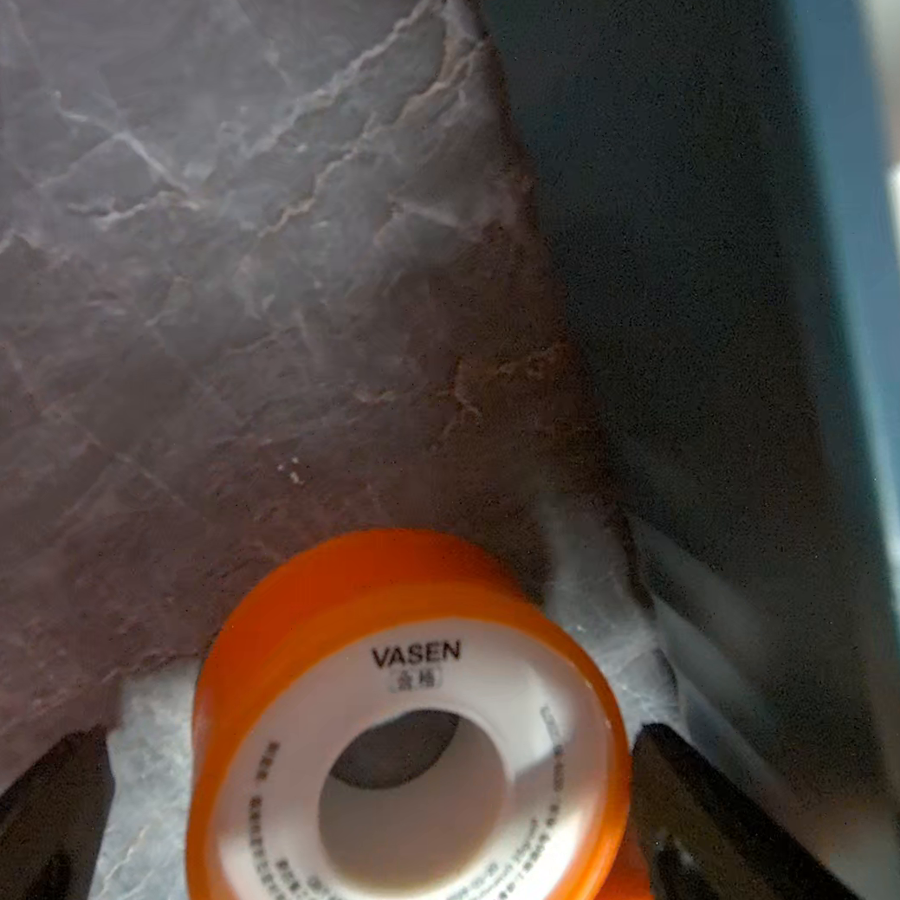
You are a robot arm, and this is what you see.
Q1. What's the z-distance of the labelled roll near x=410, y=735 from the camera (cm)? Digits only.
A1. 11.3

